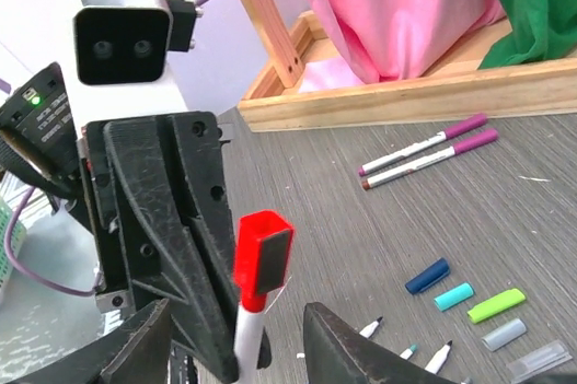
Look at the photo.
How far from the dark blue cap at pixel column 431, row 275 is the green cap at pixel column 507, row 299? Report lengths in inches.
Around 2.4 in.

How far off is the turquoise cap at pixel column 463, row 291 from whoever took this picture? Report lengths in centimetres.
35.6 cm from the camera.

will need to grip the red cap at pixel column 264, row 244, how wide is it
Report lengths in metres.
My estimate is 0.016 m.

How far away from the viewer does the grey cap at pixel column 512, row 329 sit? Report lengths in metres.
Its depth is about 0.320 m.

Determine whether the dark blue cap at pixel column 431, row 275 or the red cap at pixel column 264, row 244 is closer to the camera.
The red cap is the nearer one.

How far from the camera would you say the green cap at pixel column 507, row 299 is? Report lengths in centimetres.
Its depth is about 33.4 cm.

